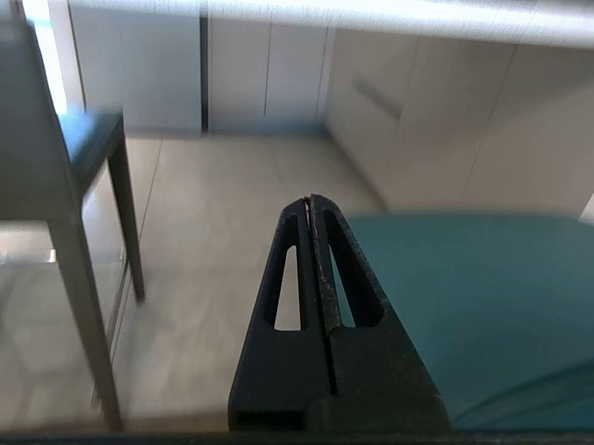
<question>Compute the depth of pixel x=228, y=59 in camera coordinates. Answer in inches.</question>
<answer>91.0</answer>
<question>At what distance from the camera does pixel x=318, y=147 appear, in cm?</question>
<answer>246.4</answer>
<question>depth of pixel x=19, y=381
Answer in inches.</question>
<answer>36.4</answer>
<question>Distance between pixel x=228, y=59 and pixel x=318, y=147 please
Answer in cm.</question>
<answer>74.7</answer>
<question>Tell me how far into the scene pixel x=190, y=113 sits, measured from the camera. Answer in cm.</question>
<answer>230.6</answer>
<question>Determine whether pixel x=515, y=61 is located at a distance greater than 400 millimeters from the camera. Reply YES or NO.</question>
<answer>YES</answer>
